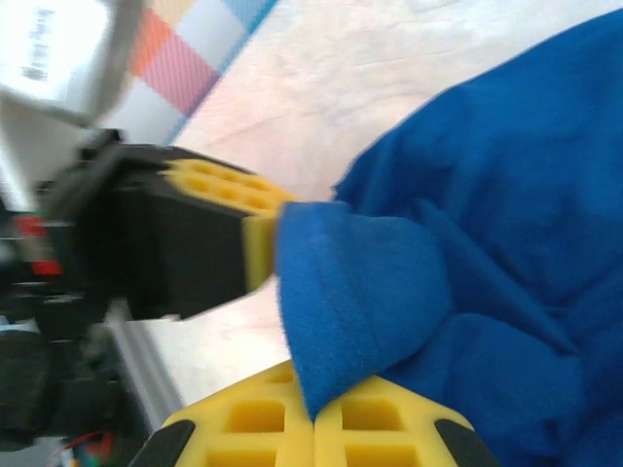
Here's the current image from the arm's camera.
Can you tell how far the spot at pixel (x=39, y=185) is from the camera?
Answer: 13.7 cm
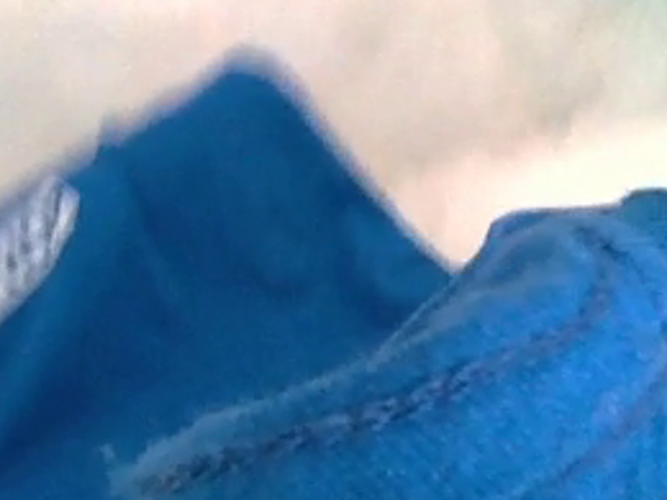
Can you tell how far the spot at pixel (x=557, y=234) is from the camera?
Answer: 6.7 cm
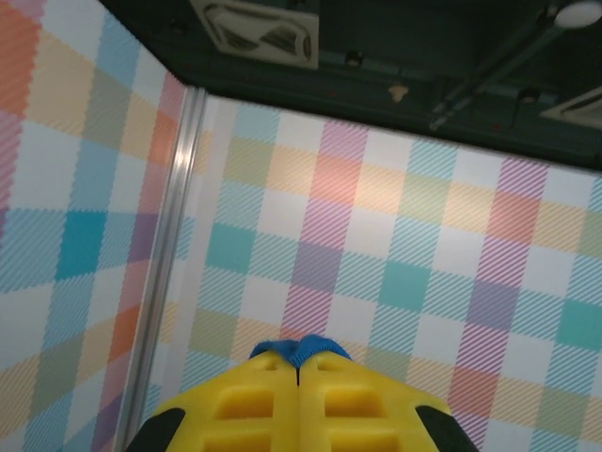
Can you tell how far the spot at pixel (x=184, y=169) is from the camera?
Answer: 70.6 cm
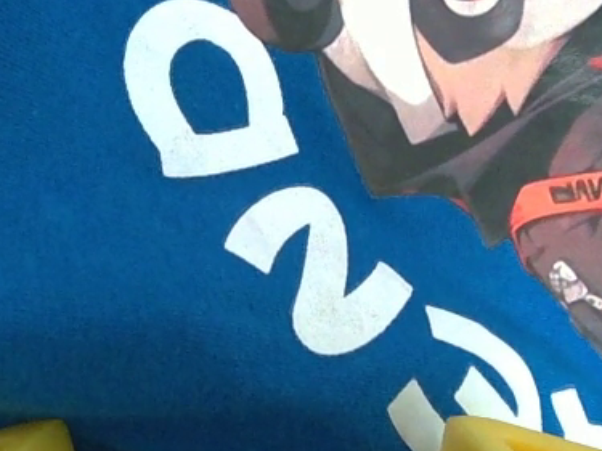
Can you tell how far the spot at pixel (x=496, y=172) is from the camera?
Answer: 11.6 cm
